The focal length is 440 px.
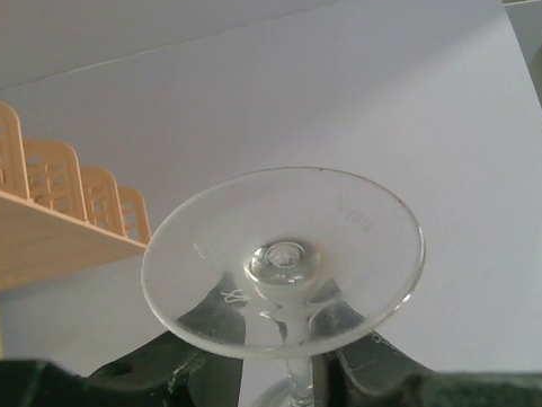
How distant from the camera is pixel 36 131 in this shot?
0.789 metres

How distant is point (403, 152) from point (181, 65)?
41.6 cm

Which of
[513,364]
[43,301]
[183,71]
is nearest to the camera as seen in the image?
[513,364]

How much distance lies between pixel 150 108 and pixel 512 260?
660mm

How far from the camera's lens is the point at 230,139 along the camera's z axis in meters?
0.755

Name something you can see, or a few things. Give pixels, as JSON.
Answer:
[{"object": "clear wine glass", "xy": [284, 264]}]

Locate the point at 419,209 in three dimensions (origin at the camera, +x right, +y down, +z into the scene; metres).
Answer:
(0.246, 0.009, 0.708)

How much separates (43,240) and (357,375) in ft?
1.286

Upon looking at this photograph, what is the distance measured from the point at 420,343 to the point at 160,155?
0.528 meters

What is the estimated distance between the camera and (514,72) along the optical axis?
2.398 feet

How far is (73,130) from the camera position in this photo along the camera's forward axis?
2.568ft

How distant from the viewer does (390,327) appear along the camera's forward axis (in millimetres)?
681

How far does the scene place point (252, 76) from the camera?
772mm

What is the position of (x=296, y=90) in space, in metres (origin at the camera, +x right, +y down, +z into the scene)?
(0.045, -0.195, 0.760)

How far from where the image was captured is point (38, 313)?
0.711 meters

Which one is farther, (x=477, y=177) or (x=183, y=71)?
(x=183, y=71)

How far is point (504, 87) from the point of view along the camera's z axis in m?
0.728

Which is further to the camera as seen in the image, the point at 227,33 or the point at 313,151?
the point at 227,33
